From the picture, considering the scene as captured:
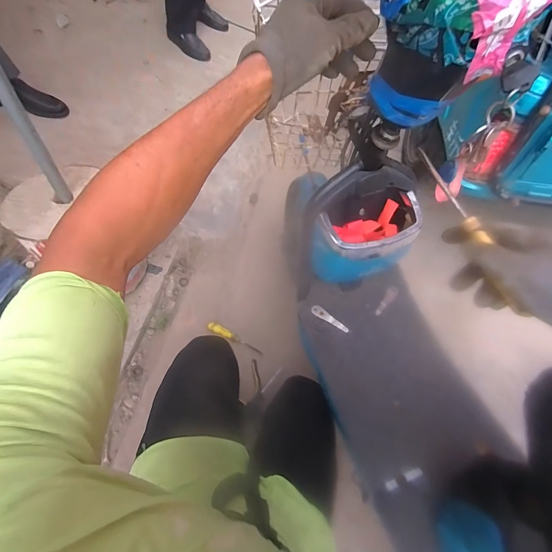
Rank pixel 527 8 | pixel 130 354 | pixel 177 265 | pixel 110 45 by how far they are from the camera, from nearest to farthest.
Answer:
pixel 527 8 → pixel 130 354 → pixel 177 265 → pixel 110 45

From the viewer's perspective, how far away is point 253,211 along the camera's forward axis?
130.8cm

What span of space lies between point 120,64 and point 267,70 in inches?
65.44

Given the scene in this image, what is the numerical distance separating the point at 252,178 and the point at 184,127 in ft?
3.935

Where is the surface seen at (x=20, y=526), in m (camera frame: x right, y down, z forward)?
(-0.122, 0.120, 0.148)

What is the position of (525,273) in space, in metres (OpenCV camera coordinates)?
(0.224, -0.002, 0.277)

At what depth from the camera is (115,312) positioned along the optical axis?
25.8cm

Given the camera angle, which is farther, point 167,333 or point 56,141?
point 56,141

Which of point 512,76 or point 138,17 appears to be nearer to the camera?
point 512,76

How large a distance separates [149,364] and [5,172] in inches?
34.72

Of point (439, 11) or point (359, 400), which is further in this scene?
point (359, 400)

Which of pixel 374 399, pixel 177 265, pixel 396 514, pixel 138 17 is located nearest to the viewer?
pixel 396 514

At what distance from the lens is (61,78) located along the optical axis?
1.369 meters

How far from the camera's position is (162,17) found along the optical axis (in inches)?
70.86

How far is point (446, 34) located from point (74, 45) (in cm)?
190.4

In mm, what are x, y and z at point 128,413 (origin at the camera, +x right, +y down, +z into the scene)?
(-446, 415, 932)

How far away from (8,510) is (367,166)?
569 millimetres

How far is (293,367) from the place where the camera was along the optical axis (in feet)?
3.226

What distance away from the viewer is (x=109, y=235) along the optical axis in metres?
0.280

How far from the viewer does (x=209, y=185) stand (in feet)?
4.583

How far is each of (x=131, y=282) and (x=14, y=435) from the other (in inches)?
39.32

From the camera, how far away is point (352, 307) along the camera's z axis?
74.0cm

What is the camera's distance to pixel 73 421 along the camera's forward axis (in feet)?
0.664
